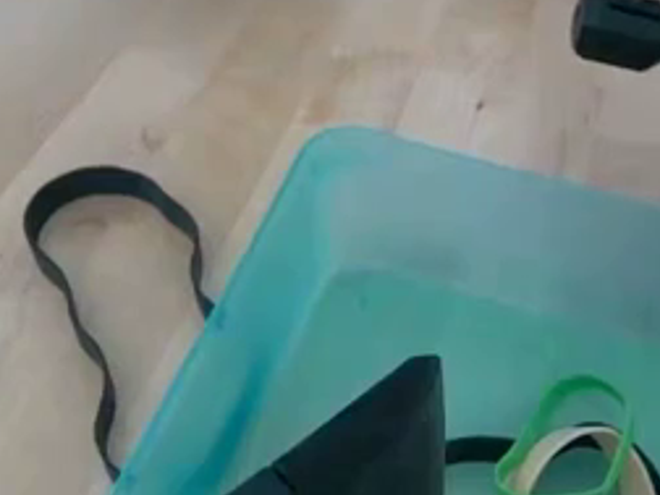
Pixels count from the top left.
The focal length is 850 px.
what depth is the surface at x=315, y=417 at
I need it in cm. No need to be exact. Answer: 31 centimeters
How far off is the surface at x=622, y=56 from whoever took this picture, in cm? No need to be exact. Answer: 30 centimeters
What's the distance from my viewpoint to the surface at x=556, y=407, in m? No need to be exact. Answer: 0.30 meters
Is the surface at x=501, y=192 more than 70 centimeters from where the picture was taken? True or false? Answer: false
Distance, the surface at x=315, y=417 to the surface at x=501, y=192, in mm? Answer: 104 millimeters
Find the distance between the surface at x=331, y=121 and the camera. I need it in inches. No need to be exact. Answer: 16 inches
